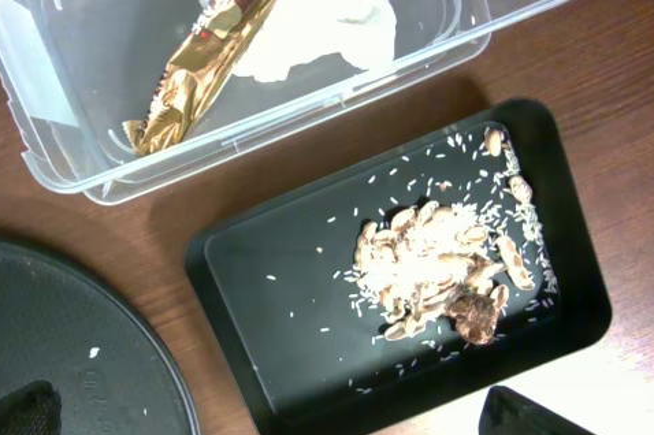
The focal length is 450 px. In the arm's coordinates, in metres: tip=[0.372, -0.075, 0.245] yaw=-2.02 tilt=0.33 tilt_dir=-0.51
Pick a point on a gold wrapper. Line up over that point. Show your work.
Gold wrapper: pixel (203, 62)
Spot straight below the gripper: (261, 256)
Gap right in the picture ≈ -0.038 m
Gap up in the picture ≈ 0.132 m
Picture right, in the arm's axes = (cos(yaw), sin(yaw)) = (cos(-2.02), sin(-2.02)) = (-0.434, -0.901)
Picture up, in the arm's axes = (-sin(yaw), cos(yaw)) = (0.901, -0.434)
Move = gap right · picture right + gap up · picture up = -0.038 · (-0.434, -0.901) + 0.132 · (0.901, -0.434) = (0.135, -0.023) m
Goal = tip + move = (0.372, -0.075) + (0.135, -0.023) = (0.507, -0.098) m
Length of the move = √(0.135² + (-0.023)²) = 0.137 m
Lined up before the move (within 0.02 m)? 0.137 ≥ 0.02, so no
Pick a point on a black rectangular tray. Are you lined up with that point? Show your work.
Black rectangular tray: pixel (333, 382)
Spot straight below the gripper: (261, 256)
Gap right in the picture ≈ 0.058 m
Gap up in the picture ≈ -0.102 m
Picture right, in the arm's axes = (cos(yaw), sin(yaw)) = (cos(-2.02), sin(-2.02)) = (-0.434, -0.901)
Picture up, in the arm's axes = (-sin(yaw), cos(yaw)) = (0.901, -0.434)
Move = gap right · picture right + gap up · picture up = 0.058 · (-0.434, -0.901) + (-0.102) · (0.901, -0.434) = (-0.117, -0.008) m
Goal = tip + move = (0.372, -0.075) + (-0.117, -0.008) = (0.255, -0.083) m
Length of the move = √((-0.117)² + (-0.008)²) = 0.117 m
Lined up (within 0.02 m)? 0.117 ≥ 0.02, so no
